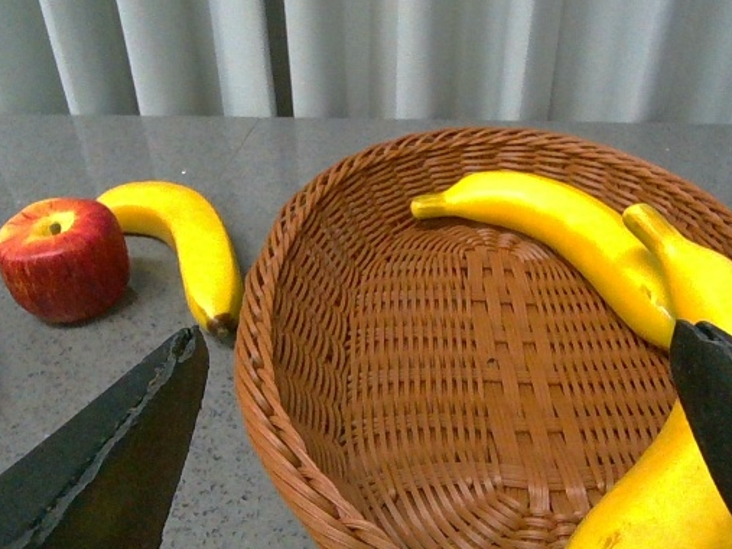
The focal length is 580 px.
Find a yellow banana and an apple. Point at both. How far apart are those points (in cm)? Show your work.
Yellow banana: pixel (536, 205), depth ≈ 36.8 cm
Apple: pixel (61, 249), depth ≈ 31.2 cm
Gap across the image ≈ 27.5 cm
Depth gap = 36.8 − 31.2 = 5.6 cm
Straight-line distance = √(gap across the image² + depth gap²) = √(27.5² + 5.6²) = 28.1 cm
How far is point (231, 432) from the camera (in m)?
0.27
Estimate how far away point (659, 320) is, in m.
0.29
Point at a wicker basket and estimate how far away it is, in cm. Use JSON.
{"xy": [442, 390], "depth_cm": 27.7}
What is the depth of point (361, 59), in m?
0.63
